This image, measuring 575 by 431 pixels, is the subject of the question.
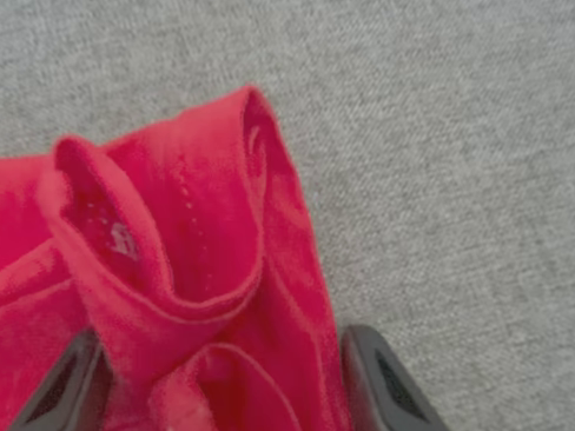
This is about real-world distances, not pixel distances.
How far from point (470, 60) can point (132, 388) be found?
0.305 feet

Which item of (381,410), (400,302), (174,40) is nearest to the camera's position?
(381,410)

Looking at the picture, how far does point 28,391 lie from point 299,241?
54 millimetres

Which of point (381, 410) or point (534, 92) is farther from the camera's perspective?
point (534, 92)

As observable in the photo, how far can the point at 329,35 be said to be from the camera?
0.416ft

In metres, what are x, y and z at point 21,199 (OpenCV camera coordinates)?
(-0.048, -0.003, 0.103)

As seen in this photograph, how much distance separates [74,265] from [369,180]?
5.6 centimetres

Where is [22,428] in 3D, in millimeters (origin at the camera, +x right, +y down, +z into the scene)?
(-38, 30, 75)

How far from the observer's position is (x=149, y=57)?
0.121 m

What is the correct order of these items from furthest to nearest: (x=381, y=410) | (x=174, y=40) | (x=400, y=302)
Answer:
(x=174, y=40), (x=400, y=302), (x=381, y=410)

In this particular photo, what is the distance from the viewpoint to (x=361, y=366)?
9.1 centimetres

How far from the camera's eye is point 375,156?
0.377ft

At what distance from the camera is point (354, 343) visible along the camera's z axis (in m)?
0.096

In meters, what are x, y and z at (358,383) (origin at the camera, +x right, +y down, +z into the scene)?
(0.011, 0.026, 0.089)

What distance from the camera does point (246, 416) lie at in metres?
0.093

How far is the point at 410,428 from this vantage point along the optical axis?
0.079 metres

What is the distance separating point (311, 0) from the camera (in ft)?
0.429

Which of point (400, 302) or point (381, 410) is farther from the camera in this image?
point (400, 302)

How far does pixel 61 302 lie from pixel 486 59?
0.096 metres

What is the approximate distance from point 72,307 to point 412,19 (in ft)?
0.296

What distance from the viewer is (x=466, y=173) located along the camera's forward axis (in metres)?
0.115

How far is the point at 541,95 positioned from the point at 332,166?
46mm

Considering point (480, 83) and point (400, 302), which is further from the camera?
point (480, 83)
